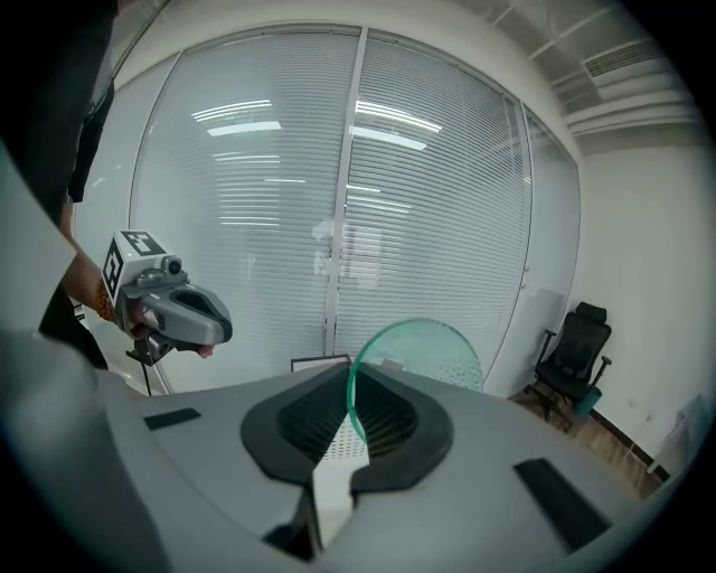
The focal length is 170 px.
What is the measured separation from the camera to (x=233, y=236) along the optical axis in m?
0.565

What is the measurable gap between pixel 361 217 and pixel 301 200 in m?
0.232

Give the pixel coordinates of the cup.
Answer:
[418,349]

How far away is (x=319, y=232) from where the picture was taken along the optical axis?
60.5cm

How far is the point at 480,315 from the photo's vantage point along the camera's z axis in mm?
799

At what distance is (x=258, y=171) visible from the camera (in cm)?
52.0

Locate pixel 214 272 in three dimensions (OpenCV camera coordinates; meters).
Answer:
(-0.589, -0.041, 0.583)

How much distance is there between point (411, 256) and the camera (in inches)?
26.37

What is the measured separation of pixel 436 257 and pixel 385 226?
10.51 inches

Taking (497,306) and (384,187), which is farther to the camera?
(497,306)

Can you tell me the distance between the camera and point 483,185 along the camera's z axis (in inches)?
24.77

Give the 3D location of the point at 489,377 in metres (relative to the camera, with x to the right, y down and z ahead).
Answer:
(0.987, 0.704, 0.956)

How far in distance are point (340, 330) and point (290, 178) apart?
0.638 meters

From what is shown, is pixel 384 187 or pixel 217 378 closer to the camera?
pixel 384 187

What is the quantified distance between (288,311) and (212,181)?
628mm

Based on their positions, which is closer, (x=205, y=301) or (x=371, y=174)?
(x=205, y=301)

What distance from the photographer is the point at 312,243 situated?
61.2 cm

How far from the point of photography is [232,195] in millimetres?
526
